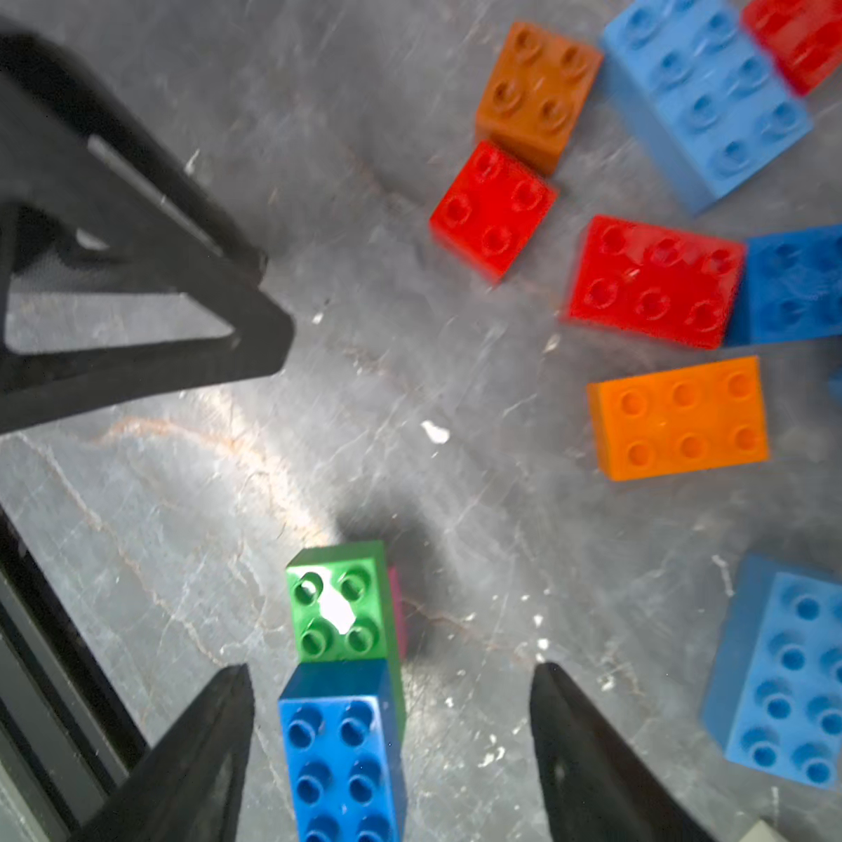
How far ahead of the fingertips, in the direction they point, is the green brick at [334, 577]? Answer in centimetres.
5.4 cm.
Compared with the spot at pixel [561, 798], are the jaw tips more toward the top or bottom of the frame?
Top.
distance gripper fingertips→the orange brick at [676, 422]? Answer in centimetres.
12.3 cm.
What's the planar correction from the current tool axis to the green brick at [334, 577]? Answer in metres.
0.019 m left, 0.024 m down.
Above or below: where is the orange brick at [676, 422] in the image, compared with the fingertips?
Above.
